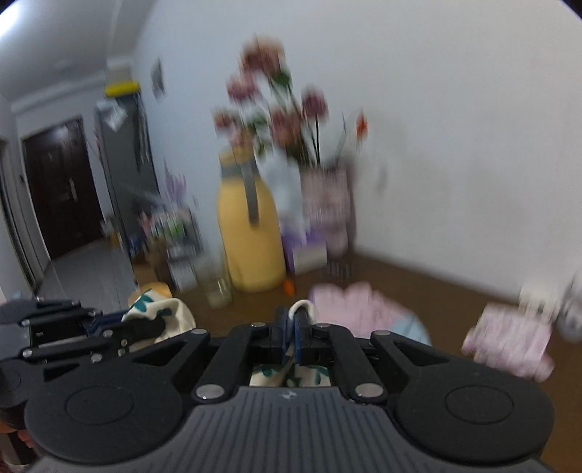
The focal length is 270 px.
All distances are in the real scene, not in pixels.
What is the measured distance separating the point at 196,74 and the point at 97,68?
118.28 inches

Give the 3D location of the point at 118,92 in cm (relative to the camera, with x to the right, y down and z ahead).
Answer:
(-188.2, -165.0, 212.2)

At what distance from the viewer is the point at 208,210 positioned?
1.678 meters

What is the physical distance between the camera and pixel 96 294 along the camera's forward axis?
2.274 m

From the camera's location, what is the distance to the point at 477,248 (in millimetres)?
493

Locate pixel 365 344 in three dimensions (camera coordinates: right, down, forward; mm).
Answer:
(25, 34, 87)

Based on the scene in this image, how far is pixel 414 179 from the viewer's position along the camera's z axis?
566 mm

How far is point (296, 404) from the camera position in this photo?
5.2 centimetres

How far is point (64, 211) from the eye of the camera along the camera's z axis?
9.825ft

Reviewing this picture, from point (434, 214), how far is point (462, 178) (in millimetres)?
113

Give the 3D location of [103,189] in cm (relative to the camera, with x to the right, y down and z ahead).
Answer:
(-279.4, -84.0, 322.3)

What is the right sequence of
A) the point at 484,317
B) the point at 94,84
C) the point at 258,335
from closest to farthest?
the point at 258,335 < the point at 484,317 < the point at 94,84

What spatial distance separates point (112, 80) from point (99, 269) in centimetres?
240.3

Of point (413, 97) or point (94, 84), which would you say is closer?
point (413, 97)

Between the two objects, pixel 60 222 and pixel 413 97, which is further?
pixel 60 222

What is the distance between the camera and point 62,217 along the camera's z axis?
2.992 m

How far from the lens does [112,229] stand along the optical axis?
130.11 inches

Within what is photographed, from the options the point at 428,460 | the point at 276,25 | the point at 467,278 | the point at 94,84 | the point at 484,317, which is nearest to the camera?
the point at 428,460

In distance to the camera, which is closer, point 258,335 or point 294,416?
point 294,416

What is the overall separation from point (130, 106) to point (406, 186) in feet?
9.684

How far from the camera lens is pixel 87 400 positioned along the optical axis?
4.1 centimetres

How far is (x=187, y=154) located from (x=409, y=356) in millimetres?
1875

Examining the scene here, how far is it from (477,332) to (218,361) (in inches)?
17.61
